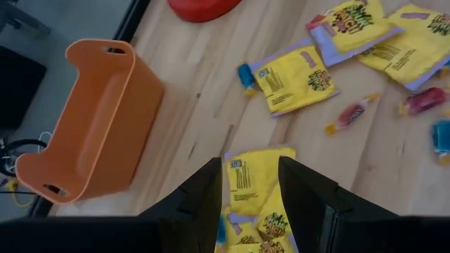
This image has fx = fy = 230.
Q1. open gripper how much for the yellow packet at <292, 78>? No need to be exact.
A1. around 73 mm

